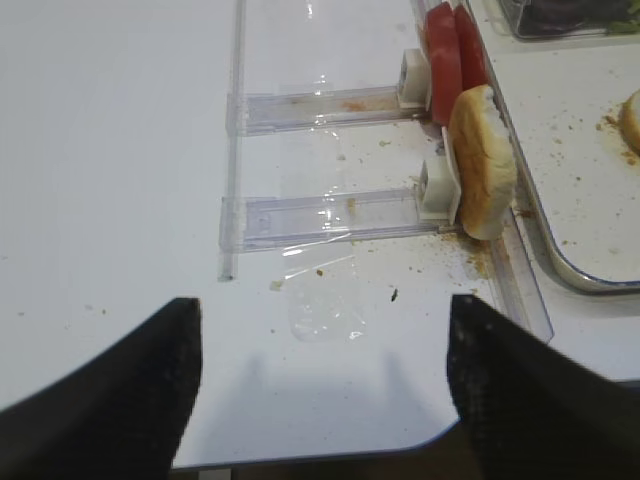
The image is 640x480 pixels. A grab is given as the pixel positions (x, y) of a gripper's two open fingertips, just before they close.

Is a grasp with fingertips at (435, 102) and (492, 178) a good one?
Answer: No

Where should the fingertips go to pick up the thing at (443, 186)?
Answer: [[412, 174], [533, 166]]

